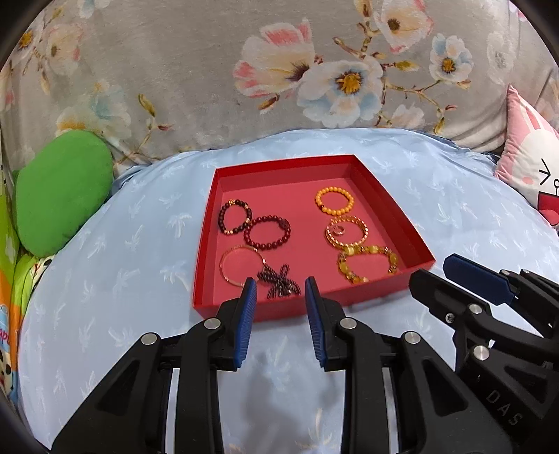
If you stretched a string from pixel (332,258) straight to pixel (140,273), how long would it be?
Looks like 0.256 m.
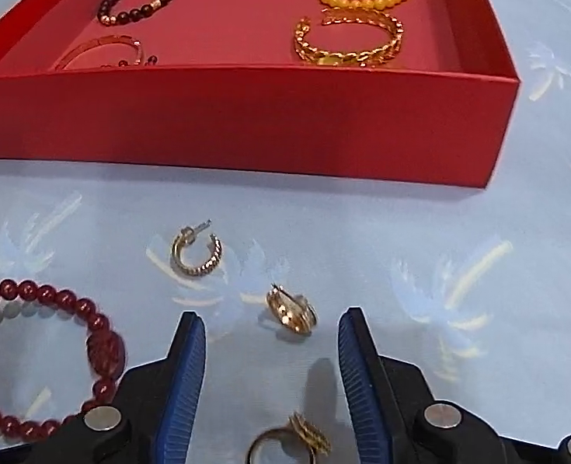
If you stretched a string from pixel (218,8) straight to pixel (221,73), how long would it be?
Looks like 0.159 m.
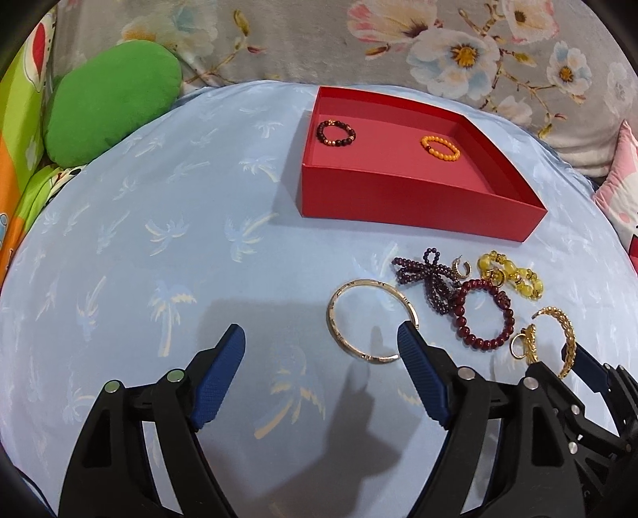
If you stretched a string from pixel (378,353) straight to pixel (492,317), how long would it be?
Looks like 0.101 m.
